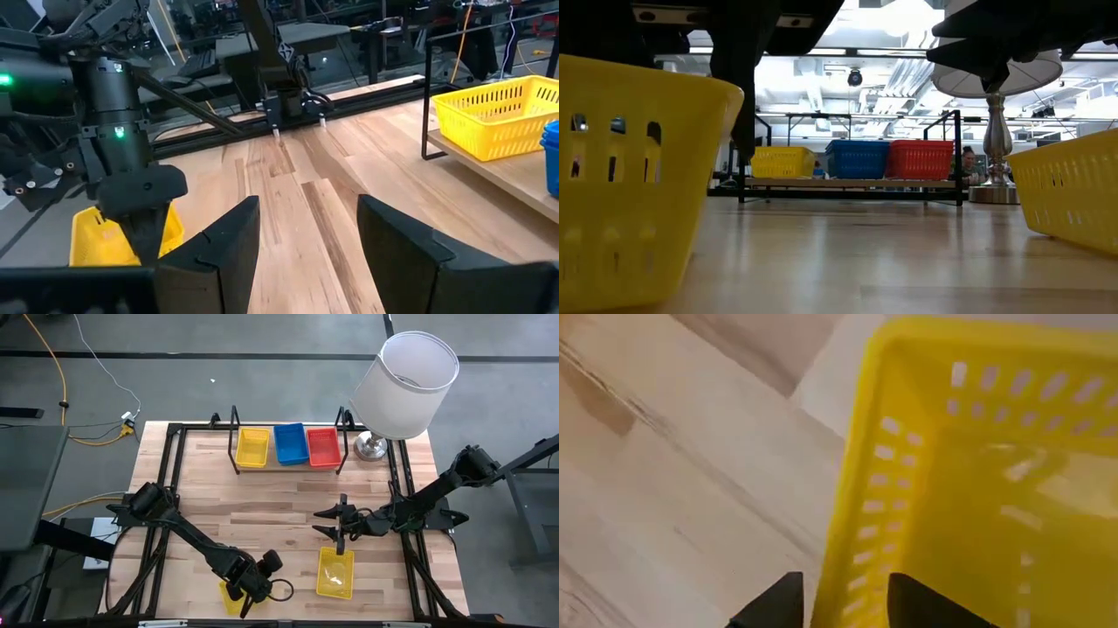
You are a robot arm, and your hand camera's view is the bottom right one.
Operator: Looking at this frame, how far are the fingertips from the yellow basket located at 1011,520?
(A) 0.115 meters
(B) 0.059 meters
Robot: B
